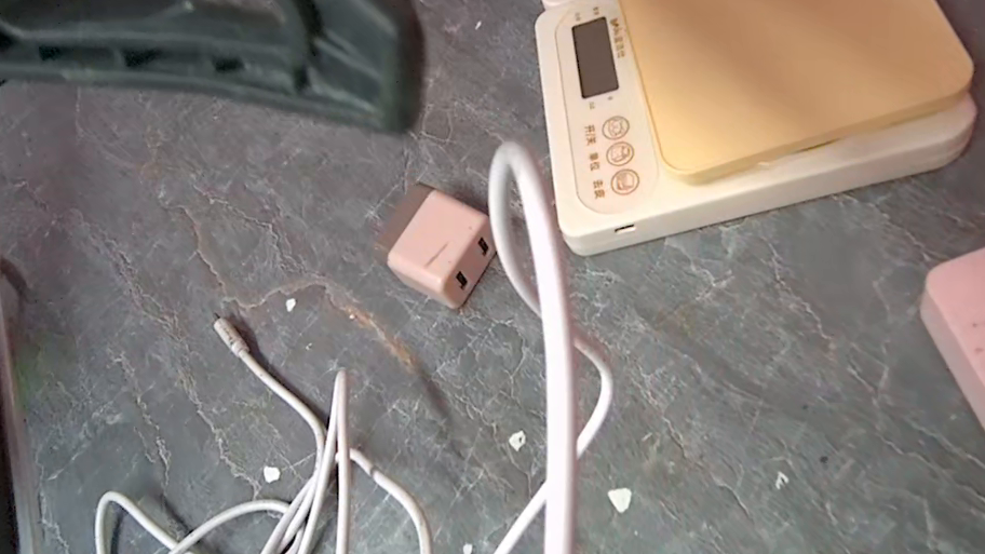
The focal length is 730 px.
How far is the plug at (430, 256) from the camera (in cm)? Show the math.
Real span ≈ 4.2 cm
Edges: (414, 289), (458, 201)
Apparent span = sqrt((458 - 414)^2 + (289 - 201)^2) = 98 px
Depth = focal length * real span / apparent span = 730 * 4.2 / 98 = 31.3 cm
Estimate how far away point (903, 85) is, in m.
0.288
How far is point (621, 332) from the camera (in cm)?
31.0
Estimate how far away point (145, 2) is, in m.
0.100
